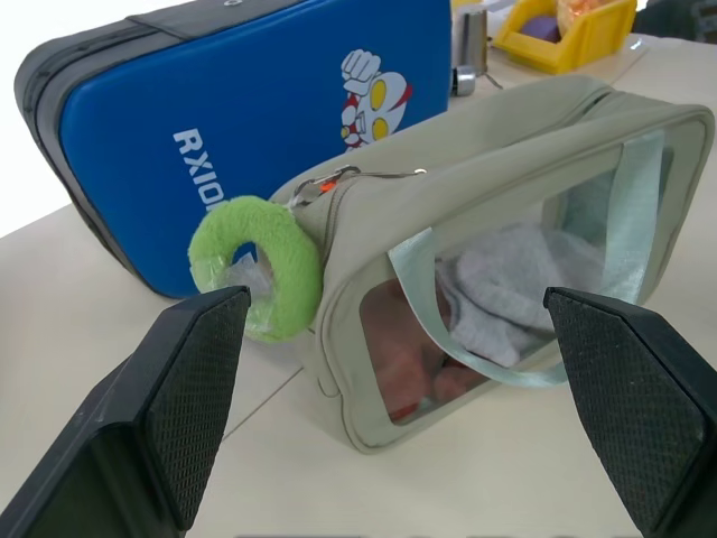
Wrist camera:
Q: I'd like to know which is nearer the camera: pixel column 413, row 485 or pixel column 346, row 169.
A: Pixel column 346, row 169 is the nearer one.
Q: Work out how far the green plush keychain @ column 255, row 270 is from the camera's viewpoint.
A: I'd estimate 209 mm.
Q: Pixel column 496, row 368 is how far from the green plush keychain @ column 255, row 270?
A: It's about 132 mm.
